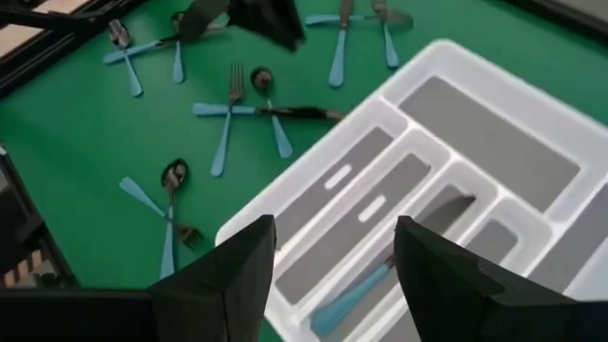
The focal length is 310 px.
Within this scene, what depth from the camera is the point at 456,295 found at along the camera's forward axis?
6.9 centimetres

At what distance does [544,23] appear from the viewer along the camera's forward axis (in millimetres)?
446

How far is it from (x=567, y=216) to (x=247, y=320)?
14.22 inches

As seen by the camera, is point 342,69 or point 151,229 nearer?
point 151,229

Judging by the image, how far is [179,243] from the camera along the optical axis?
37.9 centimetres

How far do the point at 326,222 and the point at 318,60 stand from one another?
25.7 cm

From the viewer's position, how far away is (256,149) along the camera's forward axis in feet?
1.39

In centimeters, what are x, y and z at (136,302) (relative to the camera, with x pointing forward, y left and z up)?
(3.5, 1.9, -1.5)

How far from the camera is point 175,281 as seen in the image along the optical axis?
0.198ft

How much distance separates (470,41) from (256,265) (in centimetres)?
50.3

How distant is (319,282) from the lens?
0.34m

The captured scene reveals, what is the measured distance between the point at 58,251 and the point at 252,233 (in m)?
0.44

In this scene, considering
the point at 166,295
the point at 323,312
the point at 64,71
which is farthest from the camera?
the point at 64,71

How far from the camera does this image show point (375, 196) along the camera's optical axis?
1.223 ft

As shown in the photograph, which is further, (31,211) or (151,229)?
(31,211)

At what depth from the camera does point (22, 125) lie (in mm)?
498

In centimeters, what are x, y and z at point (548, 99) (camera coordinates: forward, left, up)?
(34.3, -27.6, 8.2)
